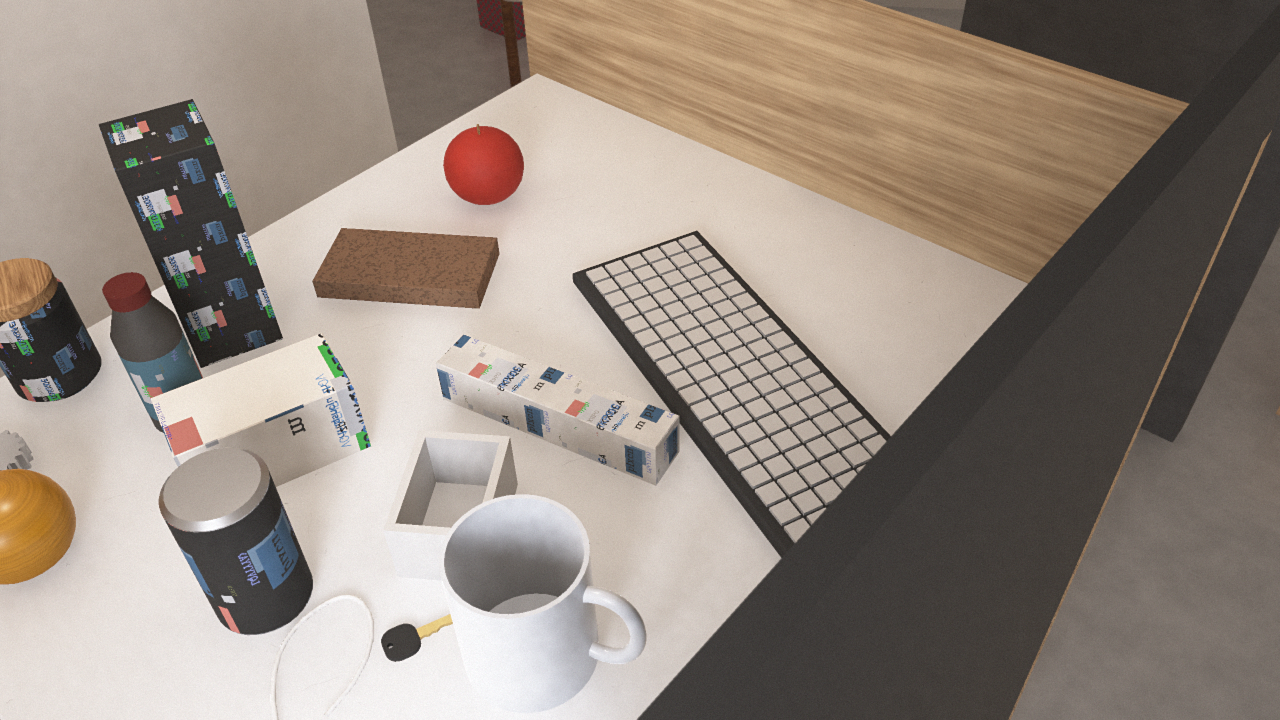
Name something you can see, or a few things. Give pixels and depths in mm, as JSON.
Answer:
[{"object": "keyboard", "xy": [736, 381], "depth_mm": 853}]

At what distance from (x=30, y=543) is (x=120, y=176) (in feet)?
0.865

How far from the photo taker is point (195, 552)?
2.129ft

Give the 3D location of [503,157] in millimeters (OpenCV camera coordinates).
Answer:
(-130, -193, 1018)

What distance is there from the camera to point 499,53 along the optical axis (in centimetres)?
313.1

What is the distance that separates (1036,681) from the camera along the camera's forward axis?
1.645 m

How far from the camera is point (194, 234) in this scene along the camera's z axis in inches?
32.53

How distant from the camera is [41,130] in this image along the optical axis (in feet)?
3.875

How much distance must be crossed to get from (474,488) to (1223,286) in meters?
1.452

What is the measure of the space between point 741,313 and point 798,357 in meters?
0.070

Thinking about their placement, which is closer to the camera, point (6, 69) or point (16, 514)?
point (16, 514)

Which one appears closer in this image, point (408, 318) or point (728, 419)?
point (728, 419)

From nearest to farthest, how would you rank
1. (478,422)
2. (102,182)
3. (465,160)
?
(478,422) < (465,160) < (102,182)

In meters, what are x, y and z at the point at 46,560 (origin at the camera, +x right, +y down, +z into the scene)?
(-0.406, 0.137, 0.730)

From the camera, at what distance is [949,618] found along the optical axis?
24.05 inches

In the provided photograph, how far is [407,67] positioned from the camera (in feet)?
10.120

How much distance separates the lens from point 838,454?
795mm

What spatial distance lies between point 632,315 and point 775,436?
17.9cm
